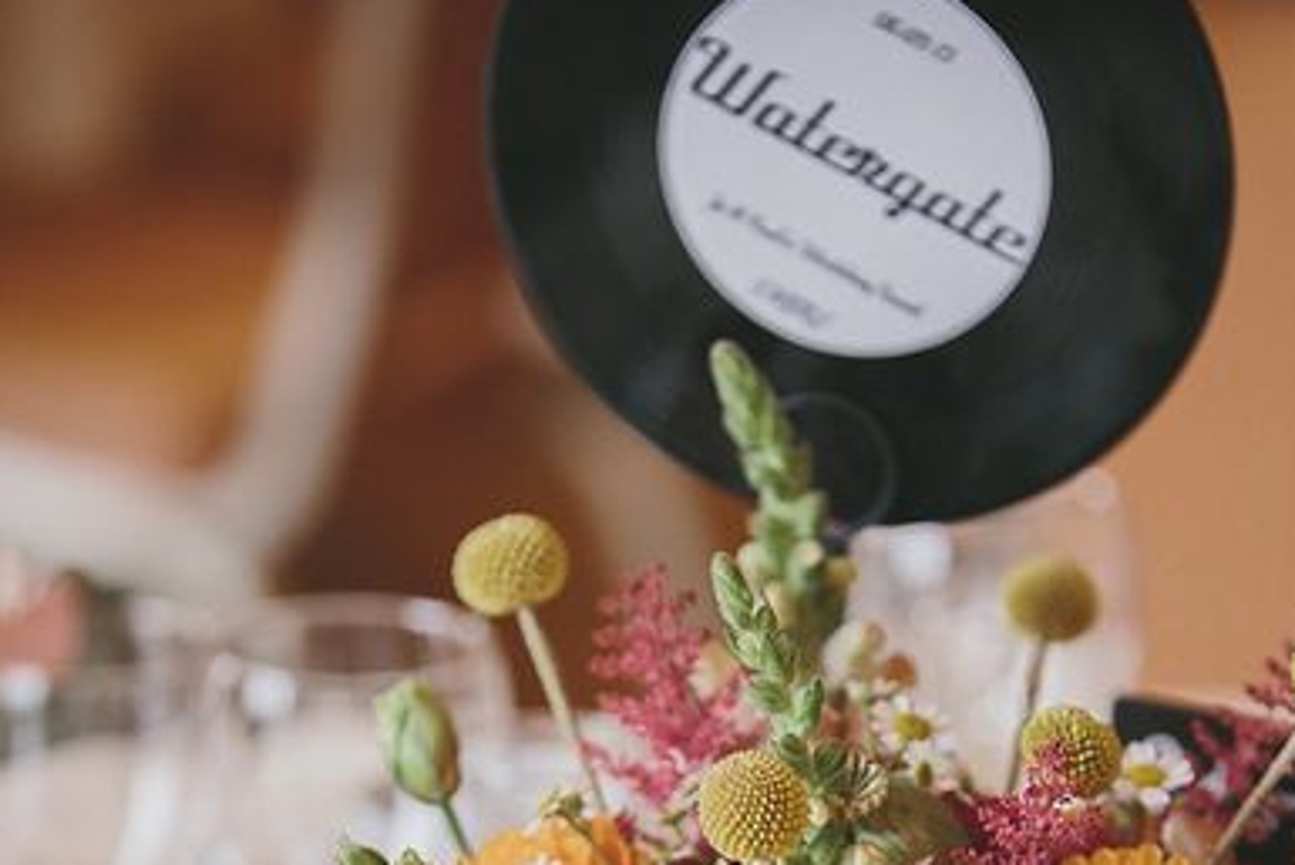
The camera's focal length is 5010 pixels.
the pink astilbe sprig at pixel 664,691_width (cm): 3.0
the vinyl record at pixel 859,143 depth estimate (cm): 115.1
